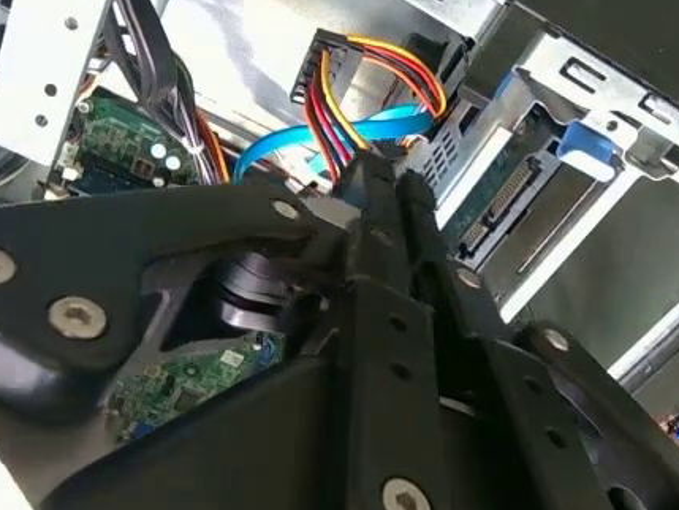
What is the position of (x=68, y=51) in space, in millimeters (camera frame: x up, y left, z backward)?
(54, 71, -163)

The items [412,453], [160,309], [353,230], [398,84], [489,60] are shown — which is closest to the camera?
[412,453]

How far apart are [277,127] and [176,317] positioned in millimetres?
257

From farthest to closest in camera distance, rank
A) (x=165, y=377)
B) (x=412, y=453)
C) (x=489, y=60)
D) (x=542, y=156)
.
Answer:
(x=165, y=377)
(x=542, y=156)
(x=489, y=60)
(x=412, y=453)

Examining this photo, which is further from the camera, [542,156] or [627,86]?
[542,156]

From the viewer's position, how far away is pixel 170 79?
21.9 cm

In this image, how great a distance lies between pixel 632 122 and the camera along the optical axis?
177 mm

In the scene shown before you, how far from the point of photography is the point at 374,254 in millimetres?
114

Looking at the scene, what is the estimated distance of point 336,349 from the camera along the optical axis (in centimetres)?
8.9

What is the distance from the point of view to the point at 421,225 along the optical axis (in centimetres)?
14.2

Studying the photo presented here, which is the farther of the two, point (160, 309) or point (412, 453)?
point (160, 309)

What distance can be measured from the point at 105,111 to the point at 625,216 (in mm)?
261

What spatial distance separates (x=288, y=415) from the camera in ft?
0.25

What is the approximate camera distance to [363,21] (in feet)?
1.03

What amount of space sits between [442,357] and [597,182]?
111mm

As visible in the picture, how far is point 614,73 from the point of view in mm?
157

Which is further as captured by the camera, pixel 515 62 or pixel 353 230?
pixel 515 62

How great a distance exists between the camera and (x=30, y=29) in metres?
0.16

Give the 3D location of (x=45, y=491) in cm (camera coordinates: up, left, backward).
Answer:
(-2.3, 2.9, -6.2)

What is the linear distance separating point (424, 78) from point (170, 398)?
1.015 ft

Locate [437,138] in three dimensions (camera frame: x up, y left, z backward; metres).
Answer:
(0.046, -0.039, -0.246)

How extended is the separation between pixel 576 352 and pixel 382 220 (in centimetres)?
4.5
